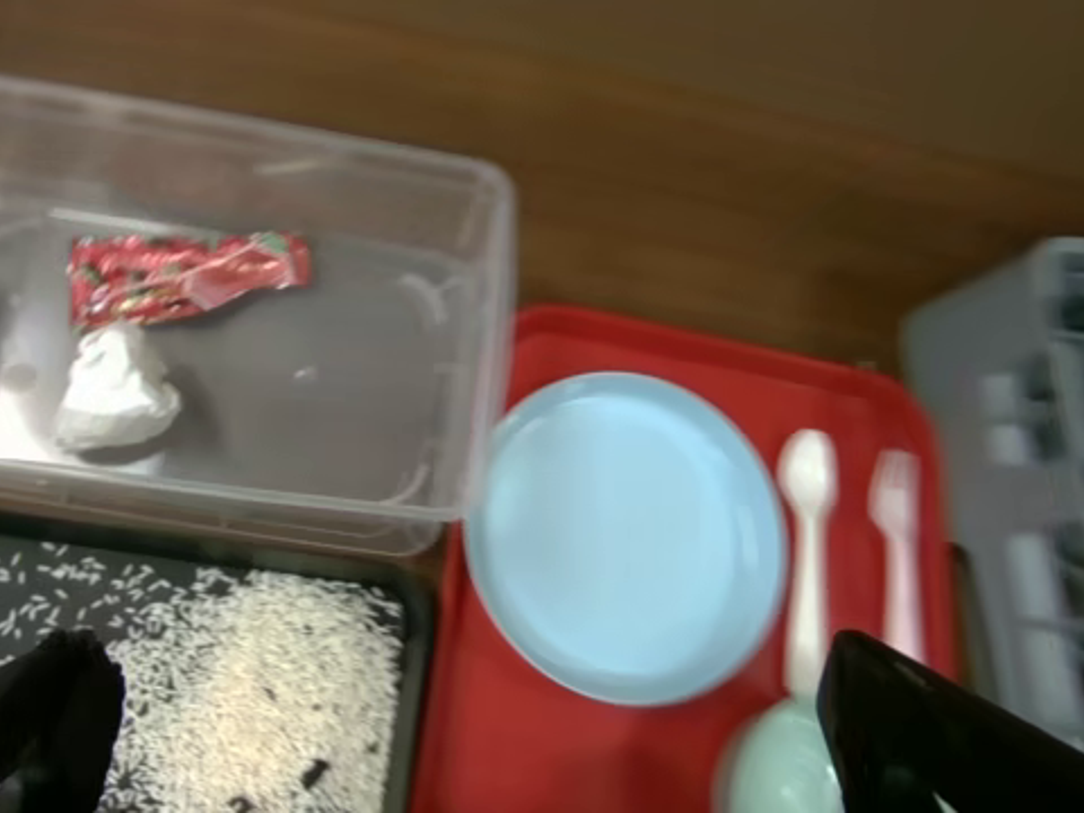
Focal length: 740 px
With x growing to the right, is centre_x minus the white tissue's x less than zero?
no
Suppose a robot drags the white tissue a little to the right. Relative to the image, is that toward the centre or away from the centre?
toward the centre
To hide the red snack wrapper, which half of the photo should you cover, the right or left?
left
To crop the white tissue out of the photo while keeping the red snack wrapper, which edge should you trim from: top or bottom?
bottom
